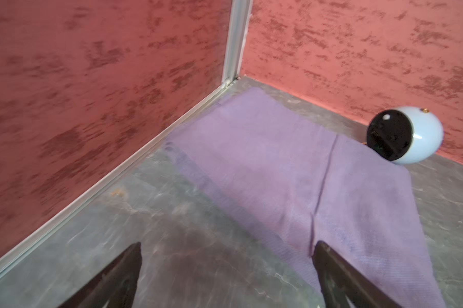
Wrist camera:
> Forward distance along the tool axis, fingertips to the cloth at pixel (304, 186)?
11.6 centimetres
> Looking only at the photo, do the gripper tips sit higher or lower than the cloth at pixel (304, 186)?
Lower
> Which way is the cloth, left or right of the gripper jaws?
Right
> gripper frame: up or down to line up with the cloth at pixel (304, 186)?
Down
